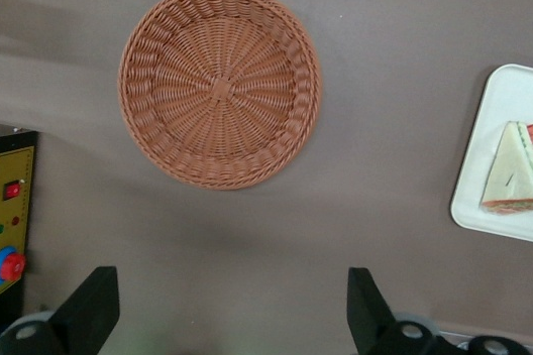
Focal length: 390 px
<question>With the round reddish-brown wicker basket at <220, 72> as the reference, is the tray at <521, 93> to its left or right in the image?</question>
<answer>right</answer>
<question>Horizontally, relative to the round reddish-brown wicker basket at <220, 72>, is the sandwich at <521, 181> left or right in the picture?</question>
<answer>right</answer>
<question>The round reddish-brown wicker basket at <220, 72> wider than 0.5 metres?</question>
<answer>No</answer>
<question>To place the sandwich at <521, 181> at the tray at <521, 93>, would a person move it down or up in the picture?</question>
<answer>up</answer>
